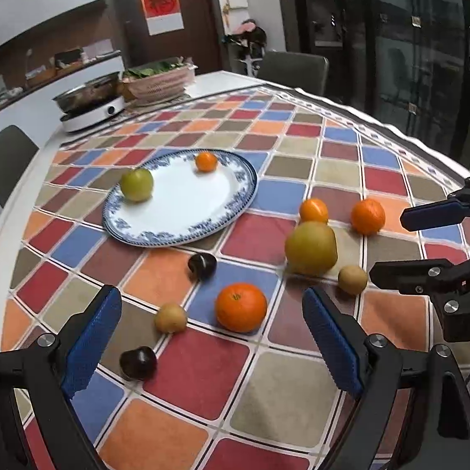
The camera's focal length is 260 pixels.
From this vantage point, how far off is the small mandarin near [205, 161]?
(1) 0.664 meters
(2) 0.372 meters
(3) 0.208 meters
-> 2
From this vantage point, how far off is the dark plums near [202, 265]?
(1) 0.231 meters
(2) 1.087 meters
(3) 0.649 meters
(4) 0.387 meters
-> 1
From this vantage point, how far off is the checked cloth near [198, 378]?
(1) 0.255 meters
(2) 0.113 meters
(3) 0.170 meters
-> 3
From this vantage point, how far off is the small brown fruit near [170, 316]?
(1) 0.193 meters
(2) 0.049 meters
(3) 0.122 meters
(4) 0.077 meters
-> 1
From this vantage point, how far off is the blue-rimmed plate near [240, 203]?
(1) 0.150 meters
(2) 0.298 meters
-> 2
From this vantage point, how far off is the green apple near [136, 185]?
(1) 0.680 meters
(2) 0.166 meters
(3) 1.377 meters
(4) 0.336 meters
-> 4
